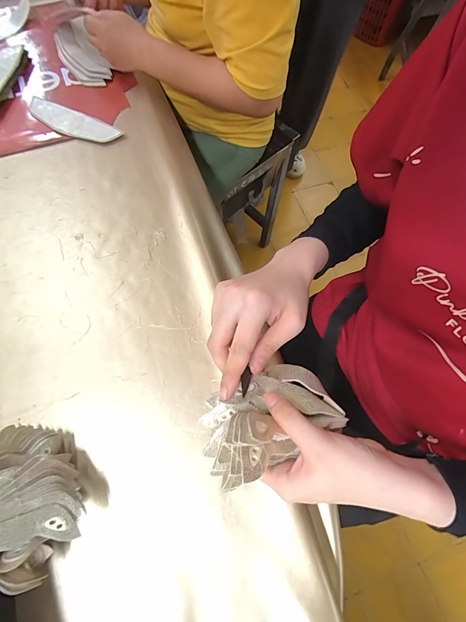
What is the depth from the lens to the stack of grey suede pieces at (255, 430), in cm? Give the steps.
Opposite edges: (203, 455), (322, 386)
Physical size across the line of sight ~ 11.1 cm
Size in the image = sqrt((322 - 203)**2 + (455 - 386)**2) = 138 px
Focal length ~ 310 px
Depth = focal length * physical size / size in the image = 310 * 11.1 / 138 = 24.9 cm
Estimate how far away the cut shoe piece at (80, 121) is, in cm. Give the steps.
Opposite edges: (28, 103), (121, 137)
Physical size across the line of sight ~ 16.8 cm
Size in the image = sqrt((121 - 28)**2 + (137 - 103)**2) = 99 px
Depth = focal length * physical size / size in the image = 310 * 16.8 / 99 = 52.6 cm
